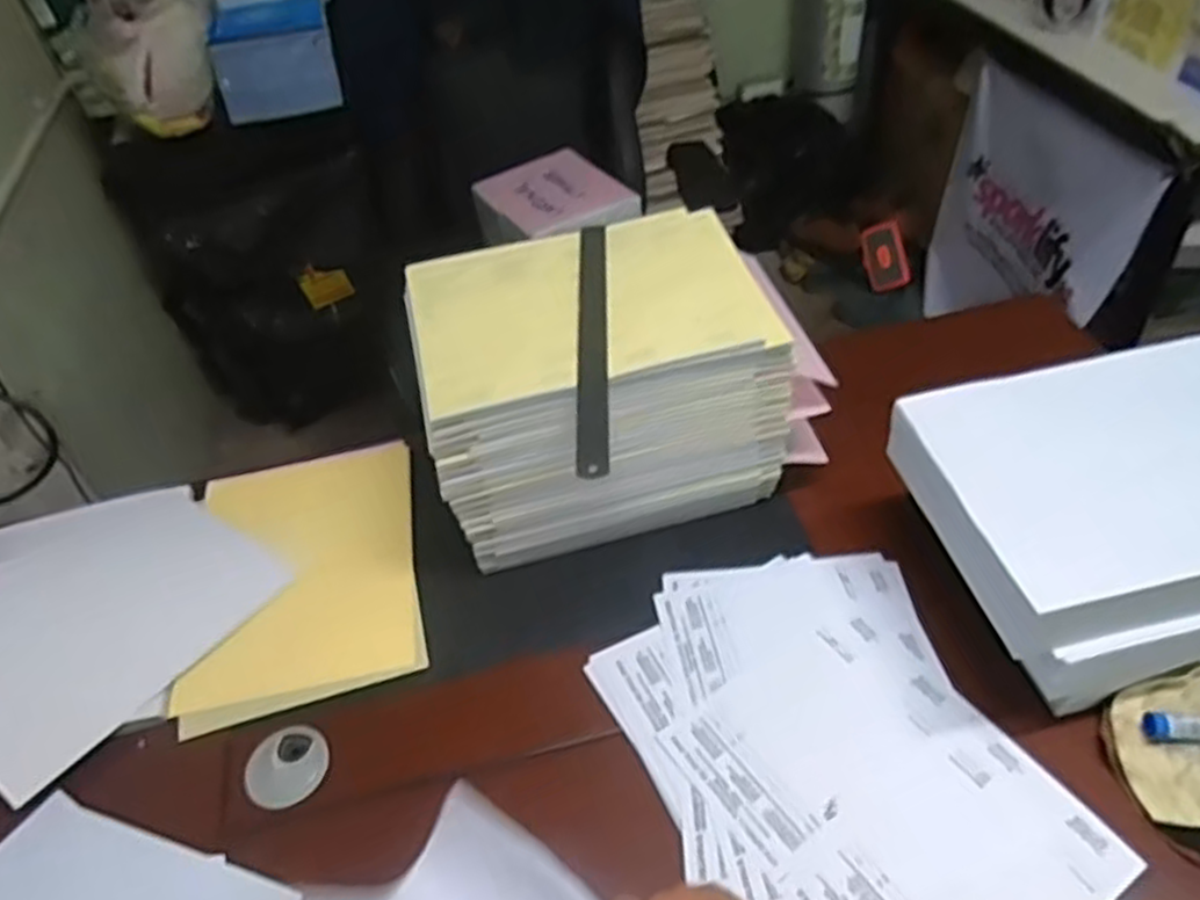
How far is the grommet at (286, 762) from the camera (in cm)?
70.5
